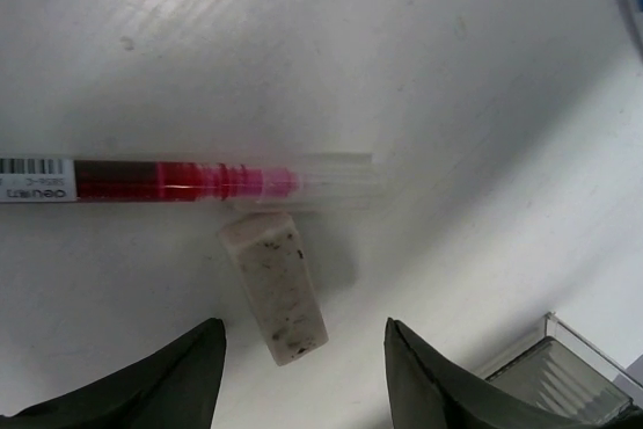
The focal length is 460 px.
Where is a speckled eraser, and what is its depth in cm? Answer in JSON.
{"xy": [277, 289], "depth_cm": 13.8}
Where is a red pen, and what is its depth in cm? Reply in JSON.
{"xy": [170, 179], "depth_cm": 10.9}
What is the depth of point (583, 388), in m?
0.224
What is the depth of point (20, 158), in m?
0.097
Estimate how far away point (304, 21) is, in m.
0.108
